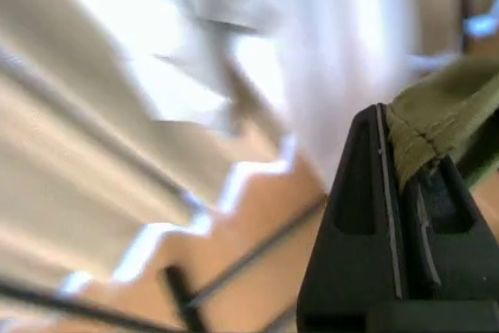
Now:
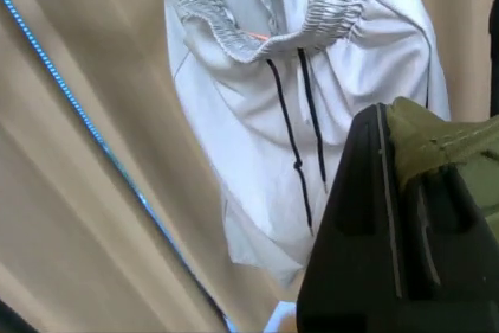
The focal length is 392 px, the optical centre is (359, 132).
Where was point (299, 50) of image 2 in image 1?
out of view
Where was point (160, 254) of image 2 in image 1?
[58, 115]
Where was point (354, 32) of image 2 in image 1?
out of view
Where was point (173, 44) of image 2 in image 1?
out of view
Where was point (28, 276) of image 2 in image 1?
out of view
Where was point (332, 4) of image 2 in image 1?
out of view
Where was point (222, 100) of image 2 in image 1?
out of view
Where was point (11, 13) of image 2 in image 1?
out of view
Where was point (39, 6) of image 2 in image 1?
out of view
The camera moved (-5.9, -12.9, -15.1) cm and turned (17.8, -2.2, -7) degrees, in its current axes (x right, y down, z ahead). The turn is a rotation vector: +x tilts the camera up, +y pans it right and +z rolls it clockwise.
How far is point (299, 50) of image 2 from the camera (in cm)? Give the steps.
Match in image 1: out of view, so can't triangulate
Estimated depth ≈ 34.1 cm
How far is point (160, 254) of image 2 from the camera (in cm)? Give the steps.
Match in image 1: (58, 115)
Lens distortion: small
With the camera's turn undone = (58, 115) rotated by (-17.8, 2.2, 7) degrees = (72, 201)
Shift in x = 72 − 160 = -88 px
Pixels from centre = 72 − 359 = -287 px
Depth = (focal length × move right − pixels from centre × move ahead) / shift = (392 × (-5.9) − (-287) × (-15.1)) / (-88) = (-2312.8 − 4333.7) / (-88) = -6646.5 / (-88) = 75.5 cm
